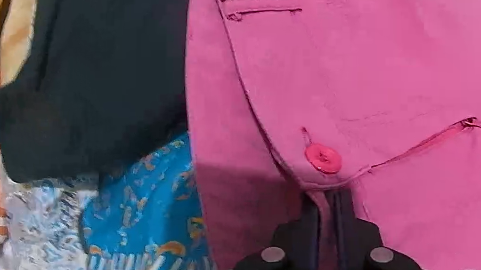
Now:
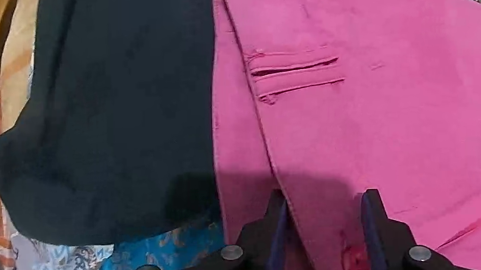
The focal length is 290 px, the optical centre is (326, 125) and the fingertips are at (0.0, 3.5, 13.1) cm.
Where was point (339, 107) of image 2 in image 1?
[298, 30]
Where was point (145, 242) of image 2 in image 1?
[124, 178]
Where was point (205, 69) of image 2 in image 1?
[179, 8]
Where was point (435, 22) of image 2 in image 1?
out of view
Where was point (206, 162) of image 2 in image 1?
[178, 77]
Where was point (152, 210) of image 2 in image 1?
[128, 134]
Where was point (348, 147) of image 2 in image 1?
[307, 62]
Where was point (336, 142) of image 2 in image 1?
[295, 57]
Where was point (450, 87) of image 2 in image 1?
[409, 23]
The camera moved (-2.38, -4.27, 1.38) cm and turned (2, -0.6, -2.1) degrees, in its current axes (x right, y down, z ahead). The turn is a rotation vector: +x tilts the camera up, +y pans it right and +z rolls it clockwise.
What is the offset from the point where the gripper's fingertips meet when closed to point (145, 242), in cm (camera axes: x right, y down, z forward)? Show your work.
In image 1: (124, 178)
Lens distortion: too large to triangulate
Depth by eye ≈ 16.3 cm
Right of the camera ≈ -12.7 cm
Down from the camera ≈ 8.2 cm
Offset = (right, down, depth) − fingertips = (-12.7, 8.2, 16.3) − (0.0, 3.5, 13.1) = (-12.7, 4.7, 3.2) cm
Would the fingertips close on that exact spot? no
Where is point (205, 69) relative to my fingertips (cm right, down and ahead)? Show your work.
In image 1: (179, 8)
Lens distortion: too large to triangulate
Depth by eye ≈ 14.8 cm
Right of the camera ≈ -6.6 cm
Down from the camera ≈ -3.1 cm
Offset = (right, down, depth) − fingertips = (-6.6, -3.1, 14.8) − (0.0, 3.5, 13.1) = (-6.6, -6.6, 1.7) cm
Would the fingertips close on that exact spot? no
